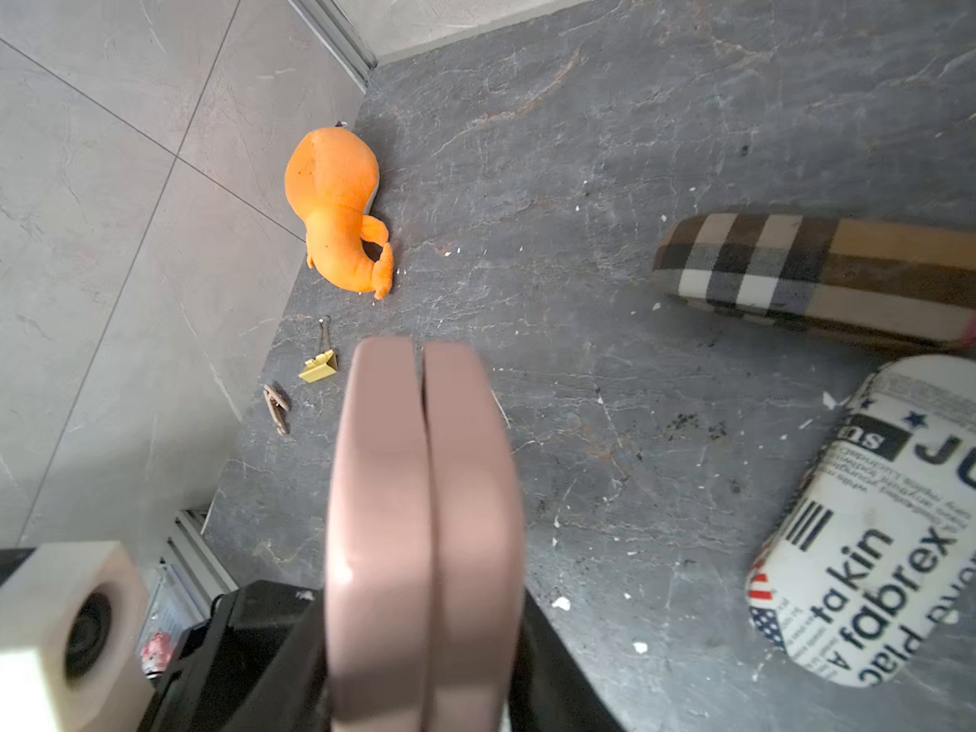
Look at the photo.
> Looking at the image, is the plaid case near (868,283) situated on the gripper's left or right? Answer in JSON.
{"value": "right"}
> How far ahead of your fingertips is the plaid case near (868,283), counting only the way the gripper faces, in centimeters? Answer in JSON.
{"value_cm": 15.2}
